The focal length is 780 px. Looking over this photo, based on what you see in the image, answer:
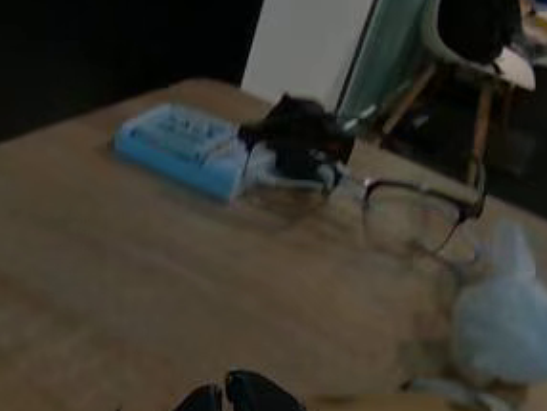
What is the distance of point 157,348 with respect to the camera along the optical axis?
1.032 ft

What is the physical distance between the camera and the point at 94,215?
15.71 inches

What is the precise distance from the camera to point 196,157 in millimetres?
459

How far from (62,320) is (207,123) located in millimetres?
214

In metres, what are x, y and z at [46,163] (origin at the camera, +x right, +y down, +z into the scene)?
(-0.128, -0.024, 0.434)

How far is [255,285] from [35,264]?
0.107 meters

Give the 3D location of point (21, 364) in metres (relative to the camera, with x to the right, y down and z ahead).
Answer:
(-0.094, 0.059, 0.281)

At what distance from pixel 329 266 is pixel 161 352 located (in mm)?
134

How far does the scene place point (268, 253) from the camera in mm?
415

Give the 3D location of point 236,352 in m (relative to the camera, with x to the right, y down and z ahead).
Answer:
(-0.016, 0.062, 0.328)

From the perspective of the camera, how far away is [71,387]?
278mm

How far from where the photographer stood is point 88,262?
0.357m

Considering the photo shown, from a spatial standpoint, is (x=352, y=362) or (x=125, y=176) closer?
(x=352, y=362)

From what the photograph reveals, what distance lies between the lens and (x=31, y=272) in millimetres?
337

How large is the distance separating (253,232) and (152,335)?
12.3 cm

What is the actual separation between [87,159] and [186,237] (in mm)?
91

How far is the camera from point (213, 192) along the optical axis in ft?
1.502

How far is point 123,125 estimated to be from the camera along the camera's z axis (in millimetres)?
477

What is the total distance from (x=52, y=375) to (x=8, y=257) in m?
0.083
